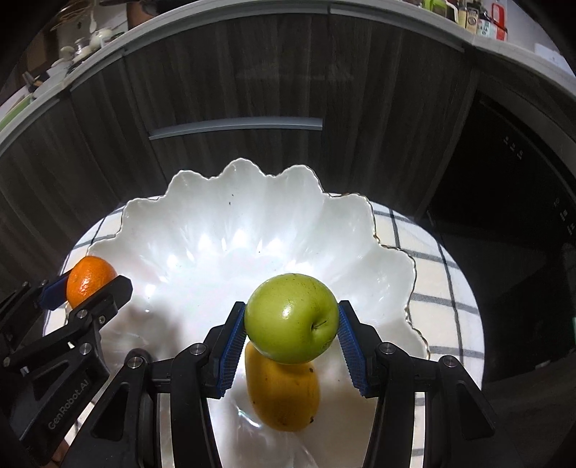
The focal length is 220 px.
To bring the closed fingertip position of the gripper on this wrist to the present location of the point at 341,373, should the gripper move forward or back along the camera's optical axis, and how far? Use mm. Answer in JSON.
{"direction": "forward", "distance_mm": 19}

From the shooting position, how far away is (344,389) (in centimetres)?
14.3

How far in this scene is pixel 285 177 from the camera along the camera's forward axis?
200mm

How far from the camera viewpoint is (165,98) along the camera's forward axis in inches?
18.68

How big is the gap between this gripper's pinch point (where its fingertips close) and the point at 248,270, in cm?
9.5

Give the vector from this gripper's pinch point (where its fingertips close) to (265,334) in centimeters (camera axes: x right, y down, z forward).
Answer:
(-1.3, 0.3, -3.5)

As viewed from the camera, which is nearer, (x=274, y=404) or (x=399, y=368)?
(x=399, y=368)

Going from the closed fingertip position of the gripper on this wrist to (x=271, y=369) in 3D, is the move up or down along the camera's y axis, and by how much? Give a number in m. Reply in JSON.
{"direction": "down", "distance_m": 0.042}

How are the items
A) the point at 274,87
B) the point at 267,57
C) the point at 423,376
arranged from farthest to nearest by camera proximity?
the point at 274,87
the point at 267,57
the point at 423,376

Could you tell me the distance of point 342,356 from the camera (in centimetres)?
15.6

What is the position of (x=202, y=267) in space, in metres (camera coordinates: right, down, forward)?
(-0.091, 0.020, 0.214)

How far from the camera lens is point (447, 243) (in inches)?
22.09

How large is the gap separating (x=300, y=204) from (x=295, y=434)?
0.660ft

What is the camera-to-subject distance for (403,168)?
0.61 meters

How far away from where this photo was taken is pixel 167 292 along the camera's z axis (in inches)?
7.71

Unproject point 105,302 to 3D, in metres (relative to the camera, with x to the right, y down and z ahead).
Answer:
(-0.106, 0.031, 0.090)

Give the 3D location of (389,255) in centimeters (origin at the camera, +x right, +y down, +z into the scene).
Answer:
(6.9, 0.5, 14.8)

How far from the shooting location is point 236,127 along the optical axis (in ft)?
1.86

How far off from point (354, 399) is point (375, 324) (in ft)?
0.21

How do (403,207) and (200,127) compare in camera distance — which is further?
(403,207)

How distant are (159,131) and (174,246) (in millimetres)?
616

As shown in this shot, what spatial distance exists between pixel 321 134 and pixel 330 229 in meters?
0.48

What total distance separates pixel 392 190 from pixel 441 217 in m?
0.19

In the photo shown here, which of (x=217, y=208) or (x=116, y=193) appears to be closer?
(x=217, y=208)

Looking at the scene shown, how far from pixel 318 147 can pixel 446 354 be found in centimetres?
60.0

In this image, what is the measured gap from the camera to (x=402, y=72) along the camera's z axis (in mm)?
369

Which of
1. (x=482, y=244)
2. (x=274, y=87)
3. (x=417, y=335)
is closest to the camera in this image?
(x=417, y=335)
